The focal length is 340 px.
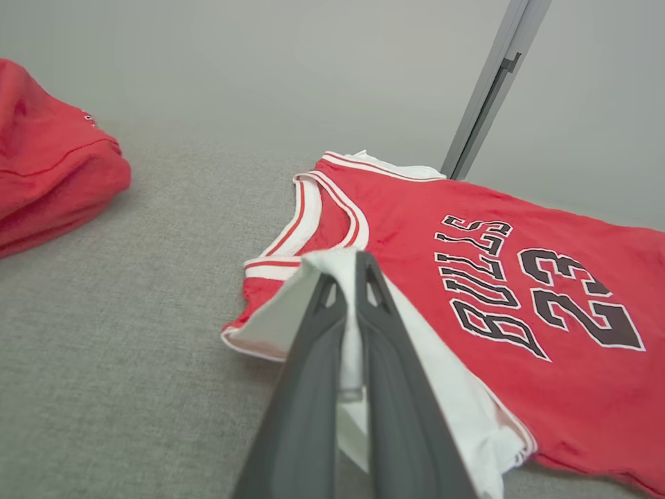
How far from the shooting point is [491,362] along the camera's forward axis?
0.212 m

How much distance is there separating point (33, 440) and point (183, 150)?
0.942 ft

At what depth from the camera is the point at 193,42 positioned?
2.029 feet

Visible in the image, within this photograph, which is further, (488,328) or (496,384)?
(488,328)

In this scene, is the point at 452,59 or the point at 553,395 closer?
the point at 553,395

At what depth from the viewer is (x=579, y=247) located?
319mm

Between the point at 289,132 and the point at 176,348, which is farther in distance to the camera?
the point at 289,132

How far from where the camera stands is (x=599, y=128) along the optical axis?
0.633m

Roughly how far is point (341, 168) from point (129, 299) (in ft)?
0.817

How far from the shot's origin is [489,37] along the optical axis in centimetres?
56.0

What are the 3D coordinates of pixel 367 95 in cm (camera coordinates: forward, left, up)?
(64.4, -6.8, 29.9)

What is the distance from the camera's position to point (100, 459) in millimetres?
153

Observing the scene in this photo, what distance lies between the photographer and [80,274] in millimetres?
219

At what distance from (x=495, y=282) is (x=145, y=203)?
0.290m

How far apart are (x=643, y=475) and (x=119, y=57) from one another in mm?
895

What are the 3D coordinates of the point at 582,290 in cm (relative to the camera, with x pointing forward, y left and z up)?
(27.1, -21.2, -3.5)

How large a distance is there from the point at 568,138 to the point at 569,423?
66.9 cm

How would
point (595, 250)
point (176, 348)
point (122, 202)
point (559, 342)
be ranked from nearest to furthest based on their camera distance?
1. point (176, 348)
2. point (559, 342)
3. point (122, 202)
4. point (595, 250)

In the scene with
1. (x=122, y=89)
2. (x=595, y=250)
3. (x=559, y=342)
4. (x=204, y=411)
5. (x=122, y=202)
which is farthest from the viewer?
(x=122, y=89)

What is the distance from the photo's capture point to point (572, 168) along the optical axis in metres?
0.694

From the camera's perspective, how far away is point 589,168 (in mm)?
689

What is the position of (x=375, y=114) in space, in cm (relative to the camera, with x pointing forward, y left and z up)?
(66.5, -8.7, 27.0)

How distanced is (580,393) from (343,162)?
1.010ft
